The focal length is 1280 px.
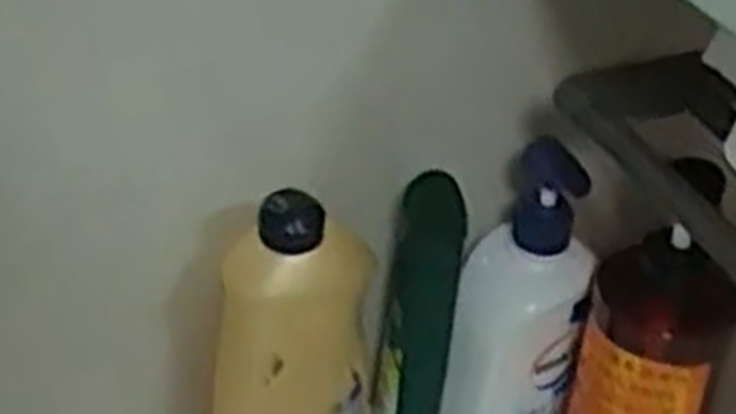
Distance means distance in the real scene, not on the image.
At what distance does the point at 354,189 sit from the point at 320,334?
0.267ft

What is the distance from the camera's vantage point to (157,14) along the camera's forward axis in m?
0.56

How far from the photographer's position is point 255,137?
0.66 metres

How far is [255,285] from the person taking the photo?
64.1 centimetres

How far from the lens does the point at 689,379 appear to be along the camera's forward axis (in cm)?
66.8

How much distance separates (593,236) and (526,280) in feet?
0.14

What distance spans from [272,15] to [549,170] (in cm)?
18.7

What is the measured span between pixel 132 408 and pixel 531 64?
1.017ft

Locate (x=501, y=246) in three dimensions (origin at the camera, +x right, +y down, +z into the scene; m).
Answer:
(0.072, 0.021, 0.713)

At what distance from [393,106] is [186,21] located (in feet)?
0.48

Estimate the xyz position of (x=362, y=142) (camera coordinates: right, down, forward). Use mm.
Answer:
(-3, -34, 677)

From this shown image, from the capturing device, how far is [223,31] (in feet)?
1.91

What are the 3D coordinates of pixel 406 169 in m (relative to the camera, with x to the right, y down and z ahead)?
(0.021, -0.021, 0.699)

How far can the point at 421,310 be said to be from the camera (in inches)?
26.77

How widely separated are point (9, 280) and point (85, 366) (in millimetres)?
76

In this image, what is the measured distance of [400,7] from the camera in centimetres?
61.8

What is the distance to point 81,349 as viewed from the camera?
0.73 m

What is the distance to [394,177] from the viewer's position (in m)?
0.70
